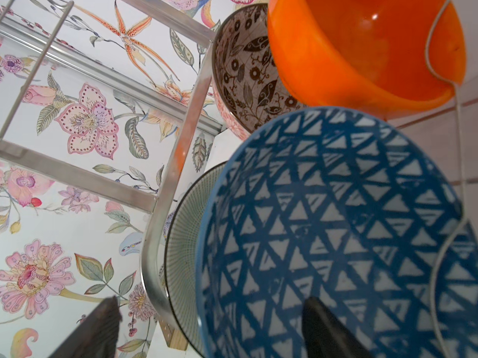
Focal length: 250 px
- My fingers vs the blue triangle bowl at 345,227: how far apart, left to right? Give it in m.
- 0.072m to the right
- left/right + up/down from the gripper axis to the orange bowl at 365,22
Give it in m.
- 0.101m to the right and 0.094m up
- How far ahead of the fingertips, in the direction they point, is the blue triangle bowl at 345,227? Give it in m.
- 0.046m
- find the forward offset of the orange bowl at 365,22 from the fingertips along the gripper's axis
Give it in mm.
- 127mm
